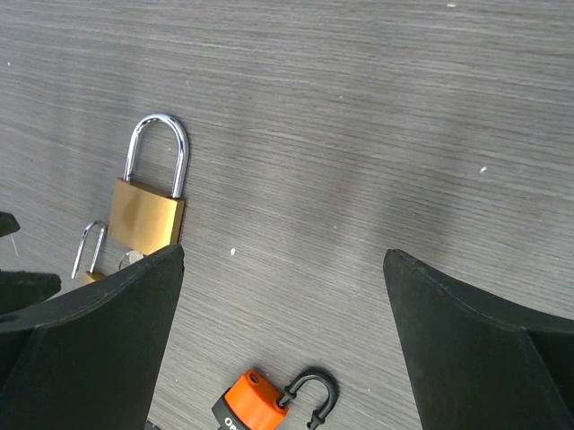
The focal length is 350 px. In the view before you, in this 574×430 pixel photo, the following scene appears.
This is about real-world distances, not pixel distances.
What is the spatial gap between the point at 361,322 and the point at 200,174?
0.16 m

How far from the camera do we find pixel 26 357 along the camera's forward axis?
61 millimetres

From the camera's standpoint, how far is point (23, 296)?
0.21 metres

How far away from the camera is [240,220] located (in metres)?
0.26

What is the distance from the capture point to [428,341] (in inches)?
4.08

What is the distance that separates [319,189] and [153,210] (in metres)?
0.13

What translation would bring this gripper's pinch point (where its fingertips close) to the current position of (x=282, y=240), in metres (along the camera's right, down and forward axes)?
(-0.002, 0.000, 0.096)

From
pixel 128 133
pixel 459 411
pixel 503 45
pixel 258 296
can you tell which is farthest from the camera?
pixel 128 133

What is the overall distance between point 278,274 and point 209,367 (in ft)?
0.35

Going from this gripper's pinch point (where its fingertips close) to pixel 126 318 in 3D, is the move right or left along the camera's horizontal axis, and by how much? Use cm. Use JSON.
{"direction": "left", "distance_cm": 4.3}

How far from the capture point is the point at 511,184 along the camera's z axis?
0.612 feet

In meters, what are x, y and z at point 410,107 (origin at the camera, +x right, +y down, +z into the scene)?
(0.070, -0.062, 0.202)

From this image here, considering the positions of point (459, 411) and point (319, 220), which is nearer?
point (459, 411)

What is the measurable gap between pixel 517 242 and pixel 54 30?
399 millimetres

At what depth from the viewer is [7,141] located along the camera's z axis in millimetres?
359

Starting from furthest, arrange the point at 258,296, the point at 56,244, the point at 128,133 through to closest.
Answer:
1. the point at 56,244
2. the point at 128,133
3. the point at 258,296

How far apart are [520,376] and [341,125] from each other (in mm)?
178

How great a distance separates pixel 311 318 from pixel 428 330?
0.15 m

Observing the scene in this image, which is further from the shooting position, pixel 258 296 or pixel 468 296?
pixel 258 296

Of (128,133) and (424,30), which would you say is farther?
(128,133)

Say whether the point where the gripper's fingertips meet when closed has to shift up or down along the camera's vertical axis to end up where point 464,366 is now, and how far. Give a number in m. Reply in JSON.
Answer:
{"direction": "down", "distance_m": 0.018}

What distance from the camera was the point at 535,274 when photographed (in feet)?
0.61

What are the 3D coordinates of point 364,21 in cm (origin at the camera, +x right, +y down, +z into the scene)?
(4.5, -11.4, 20.6)

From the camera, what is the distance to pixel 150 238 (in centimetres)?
27.1

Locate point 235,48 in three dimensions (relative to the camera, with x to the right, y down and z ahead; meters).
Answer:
(-0.037, -0.115, 0.242)

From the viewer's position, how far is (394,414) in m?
0.23

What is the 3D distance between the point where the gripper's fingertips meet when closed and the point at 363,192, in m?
0.09
